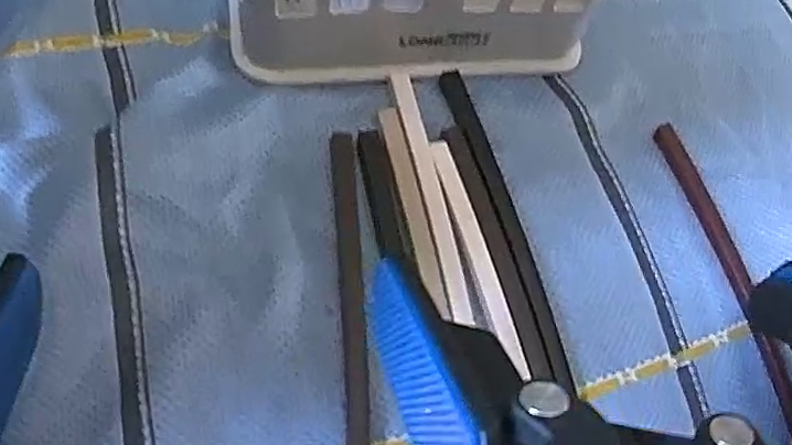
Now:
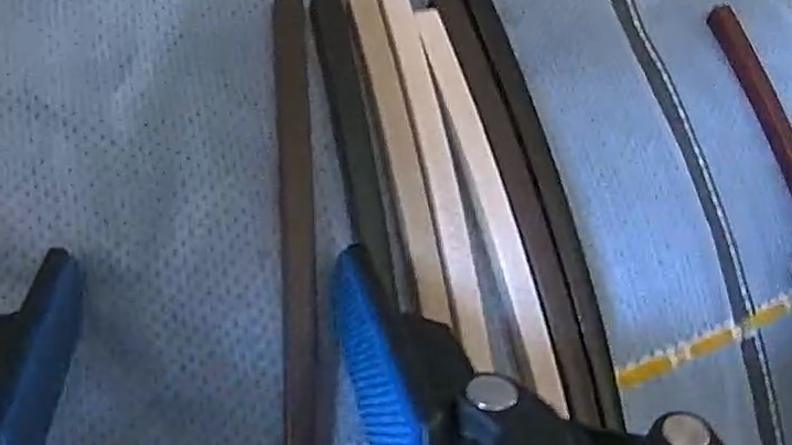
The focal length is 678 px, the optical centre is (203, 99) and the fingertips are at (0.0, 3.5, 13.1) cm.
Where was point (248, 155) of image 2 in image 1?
[317, 246]
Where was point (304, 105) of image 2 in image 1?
[354, 212]
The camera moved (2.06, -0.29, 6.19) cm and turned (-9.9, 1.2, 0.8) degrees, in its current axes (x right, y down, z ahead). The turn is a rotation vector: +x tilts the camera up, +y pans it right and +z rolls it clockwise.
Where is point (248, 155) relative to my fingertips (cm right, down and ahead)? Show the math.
Same point in image 1: (317, 246)
Lens distortion: too large to triangulate
Depth: about 13.4 cm
Right of the camera = (x - centre x) * depth / focal length = (248 - 203) * 13.4 / 678 = 0.9 cm
Down from the camera = (y - centre y) * depth / focal length = (155 - 99) * 13.4 / 678 = 1.1 cm
From the fingertips = (right, down, depth) - fingertips = (0.9, 1.1, 13.4) - (0.0, 3.5, 13.1) = (0.9, -2.4, 0.3) cm
Between the fingers? no
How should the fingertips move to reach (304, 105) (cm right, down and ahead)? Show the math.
Same point in image 1: (354, 212)
Lens distortion: too large to triangulate
Depth: about 13.9 cm
Right of the camera = (x - centre x) * depth / focal length = (304 - 203) * 13.9 / 678 = 2.1 cm
Down from the camera = (y - centre y) * depth / focal length = (105 - 99) * 13.9 / 678 = 0.1 cm
From the fingertips = (right, down, depth) - fingertips = (2.1, 0.1, 13.9) - (0.0, 3.5, 13.1) = (2.1, -3.4, 0.8) cm
Between the fingers? no
